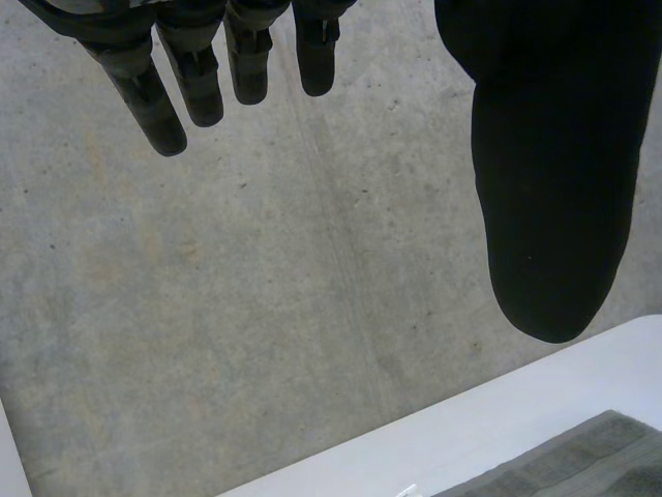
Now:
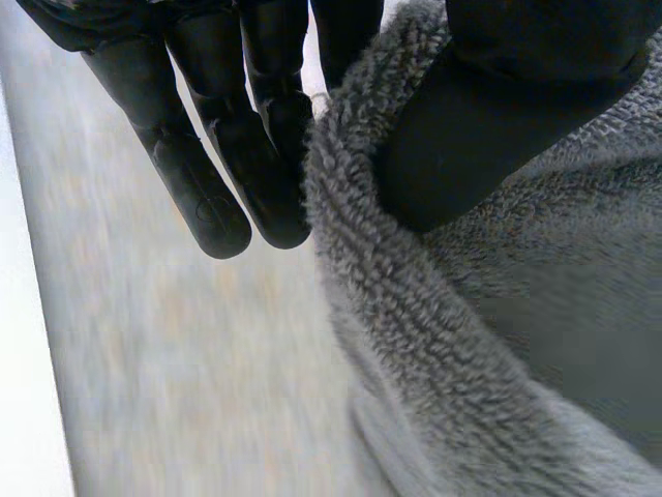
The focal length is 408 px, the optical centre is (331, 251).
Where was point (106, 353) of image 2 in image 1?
[35, 321]
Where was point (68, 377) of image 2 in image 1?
out of view
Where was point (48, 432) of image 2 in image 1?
out of view
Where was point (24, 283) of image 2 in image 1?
out of view
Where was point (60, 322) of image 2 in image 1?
out of view
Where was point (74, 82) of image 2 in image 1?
out of view
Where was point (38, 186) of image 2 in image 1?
out of view
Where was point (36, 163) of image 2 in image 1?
out of view
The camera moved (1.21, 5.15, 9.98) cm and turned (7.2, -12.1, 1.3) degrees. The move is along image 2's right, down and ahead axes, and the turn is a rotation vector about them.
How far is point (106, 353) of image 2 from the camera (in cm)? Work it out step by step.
Match in image 1: (35, 321)
Lens distortion: small
Without the rotation = (35, 321) rotated by (-7.2, 12.1, -1.3) degrees = (146, 369)
Parallax in x = 146 - 106 = 40 px
Pixels from centre = 146 - 331 = -185 px
Depth = (focal length * move right - pixels from centre * move ahead) / parallax = (408 * 1.21 - (-185) * 9.98) / 40 = (493.68 - (-1846.3)) / 40 = 2339.98 / 40 = 58.5 cm
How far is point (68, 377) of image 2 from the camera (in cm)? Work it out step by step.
Match in image 1: out of view, so can't triangulate
Depth by eye ~ 58.2 cm
